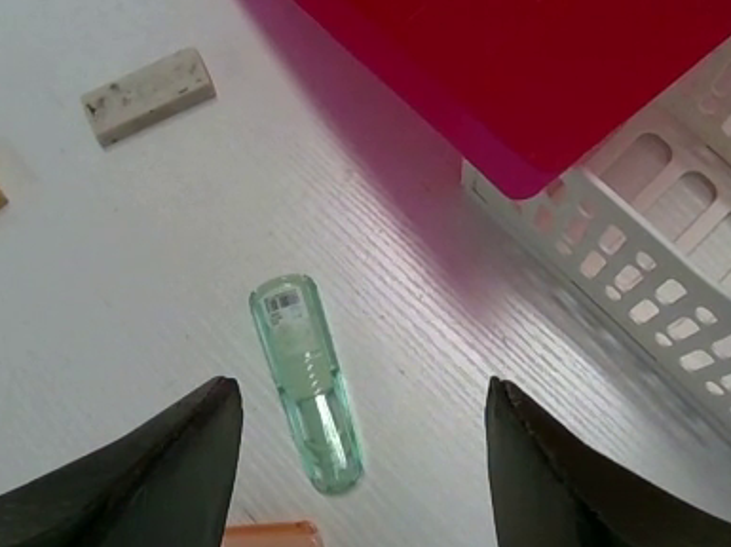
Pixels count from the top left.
Input: In which direction, left or right, would the grey eraser travel across the frame if it were brought toward the middle?
a) left b) right
Output: b
Input: If the camera pans steadily, which direction, left or right, keeps the grey eraser in view the longest?
a) left b) right
Output: a
